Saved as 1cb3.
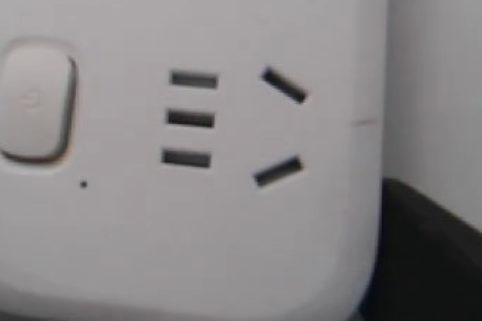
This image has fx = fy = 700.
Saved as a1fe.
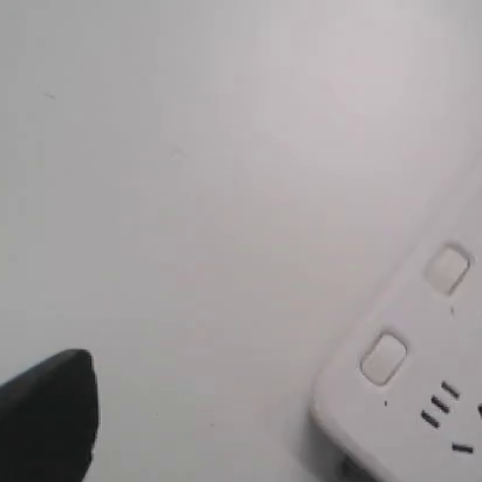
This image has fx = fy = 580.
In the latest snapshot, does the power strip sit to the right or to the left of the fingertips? Right.
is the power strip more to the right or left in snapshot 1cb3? Left.
